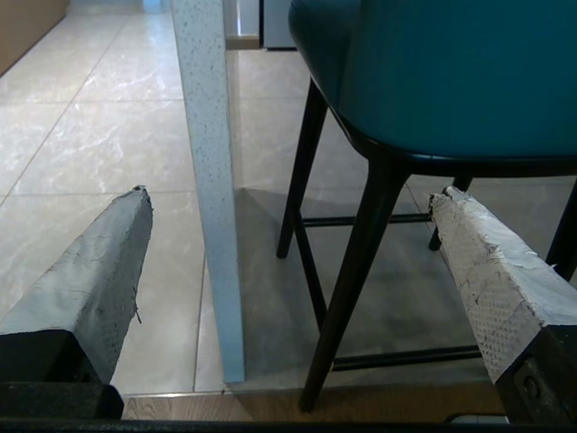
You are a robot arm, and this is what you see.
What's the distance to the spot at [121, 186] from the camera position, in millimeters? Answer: 1145
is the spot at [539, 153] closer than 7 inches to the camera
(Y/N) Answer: N
